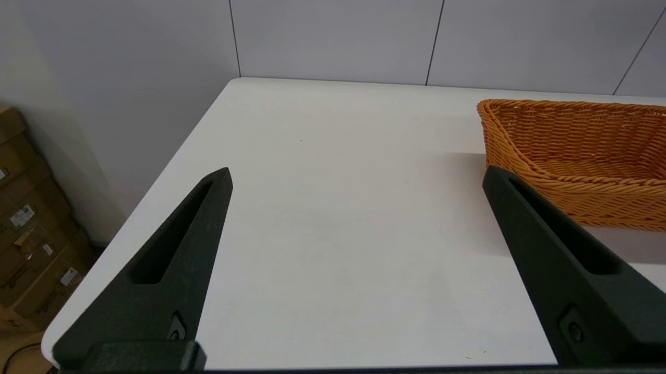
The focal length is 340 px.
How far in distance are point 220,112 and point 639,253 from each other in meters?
0.625

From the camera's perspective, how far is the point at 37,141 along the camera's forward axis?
0.767 metres

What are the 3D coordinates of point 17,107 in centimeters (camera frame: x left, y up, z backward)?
(68.7, 18.0, -71.5)

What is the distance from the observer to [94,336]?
0.200ft

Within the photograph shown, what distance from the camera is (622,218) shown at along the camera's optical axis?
39.9cm

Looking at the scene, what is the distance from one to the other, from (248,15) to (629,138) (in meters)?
0.672

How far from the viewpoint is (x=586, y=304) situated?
0.239 ft

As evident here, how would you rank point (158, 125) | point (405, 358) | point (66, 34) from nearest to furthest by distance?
point (405, 358), point (66, 34), point (158, 125)

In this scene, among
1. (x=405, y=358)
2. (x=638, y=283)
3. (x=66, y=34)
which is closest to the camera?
(x=638, y=283)

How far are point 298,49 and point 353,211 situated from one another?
0.413 m

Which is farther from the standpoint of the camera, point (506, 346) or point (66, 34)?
point (66, 34)

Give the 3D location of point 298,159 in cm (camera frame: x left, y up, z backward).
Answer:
(5.8, 4.7, -49.1)

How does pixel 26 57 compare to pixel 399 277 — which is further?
pixel 26 57

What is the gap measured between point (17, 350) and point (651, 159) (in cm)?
115.4

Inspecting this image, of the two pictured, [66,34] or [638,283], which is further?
[66,34]

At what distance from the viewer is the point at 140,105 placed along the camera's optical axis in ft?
2.348

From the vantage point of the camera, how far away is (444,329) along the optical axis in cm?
30.5

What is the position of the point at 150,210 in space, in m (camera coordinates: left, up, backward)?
(0.222, -0.022, -0.394)

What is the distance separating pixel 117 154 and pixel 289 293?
0.697 meters

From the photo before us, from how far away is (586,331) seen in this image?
0.239ft

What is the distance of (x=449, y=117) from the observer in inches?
24.62

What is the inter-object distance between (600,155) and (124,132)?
93.3 cm

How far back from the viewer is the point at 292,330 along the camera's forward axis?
0.968 ft
